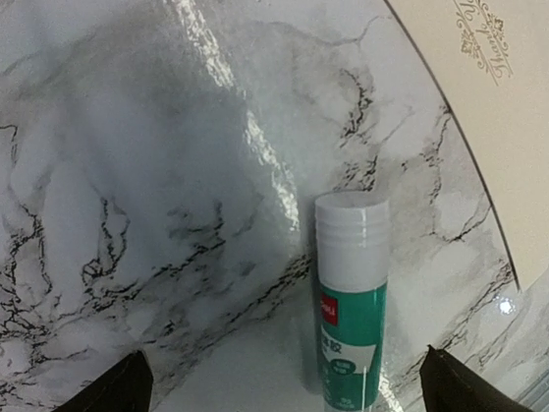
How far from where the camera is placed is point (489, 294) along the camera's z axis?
4.64 inches

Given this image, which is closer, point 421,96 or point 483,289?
point 421,96

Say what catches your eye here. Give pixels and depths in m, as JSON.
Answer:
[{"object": "small gold emblem", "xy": [483, 33], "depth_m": 0.089}, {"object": "white-and-green glue stick", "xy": [353, 305], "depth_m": 0.084}]

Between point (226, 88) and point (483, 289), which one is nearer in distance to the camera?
point (226, 88)

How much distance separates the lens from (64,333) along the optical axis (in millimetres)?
89

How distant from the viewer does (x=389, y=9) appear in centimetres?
8.3

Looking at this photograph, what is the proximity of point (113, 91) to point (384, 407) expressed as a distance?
0.156 metres

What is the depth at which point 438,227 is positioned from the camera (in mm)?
104

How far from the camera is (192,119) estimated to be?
0.082 meters

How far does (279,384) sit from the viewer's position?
0.108 meters

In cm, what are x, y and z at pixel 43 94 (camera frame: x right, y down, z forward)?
(-6.4, -3.0, 7.3)

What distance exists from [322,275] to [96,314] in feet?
0.230

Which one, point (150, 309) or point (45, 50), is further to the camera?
point (150, 309)

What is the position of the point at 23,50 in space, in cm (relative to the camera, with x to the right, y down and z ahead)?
(-7.1, -4.3, 6.8)

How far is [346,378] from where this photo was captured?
9.2cm

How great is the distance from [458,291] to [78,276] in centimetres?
13.4

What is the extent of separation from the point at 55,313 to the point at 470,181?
0.482ft

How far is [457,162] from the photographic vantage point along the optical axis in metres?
0.100
